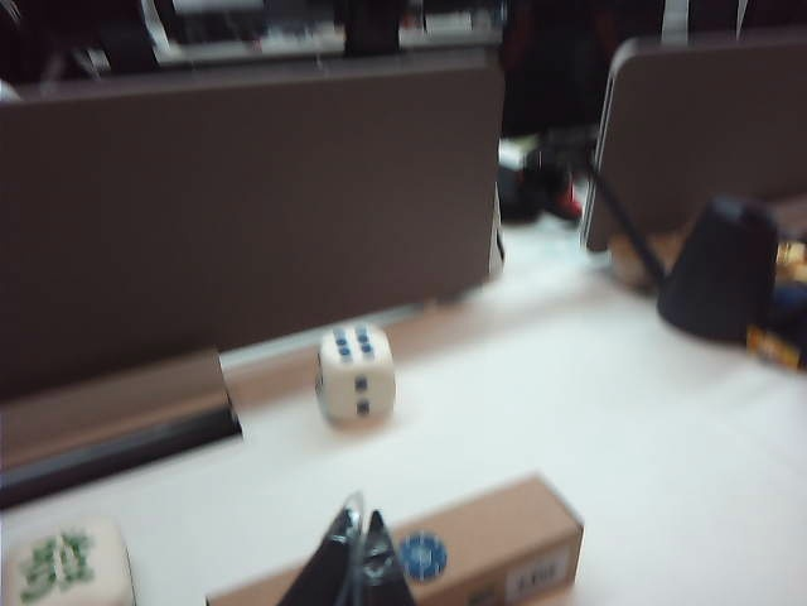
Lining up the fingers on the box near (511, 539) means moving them 84 mm right and 306 mm down.
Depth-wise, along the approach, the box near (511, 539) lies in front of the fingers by 246 mm.
